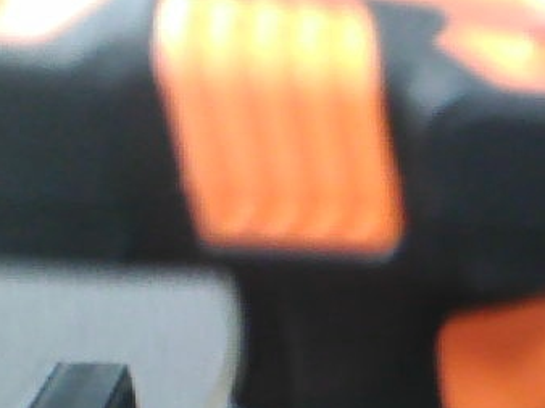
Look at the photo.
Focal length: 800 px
Prompt: How far is the scanner gun at pixel (x=273, y=128) from me, looking through this camera (cm)? Number only.
Response: 6.5

Prompt: How much distance separates the camera from point (x=58, y=91) (cm)? Number only.
Response: 5.9

Prompt: Is point (x=318, y=102) less than 4 cm out from the lens? True or false?
Response: false

Prompt: Work out how far point (x=58, y=91) is from the scanner gun at pixel (x=273, y=128). Give it in cm. Number only.
Response: 1.6

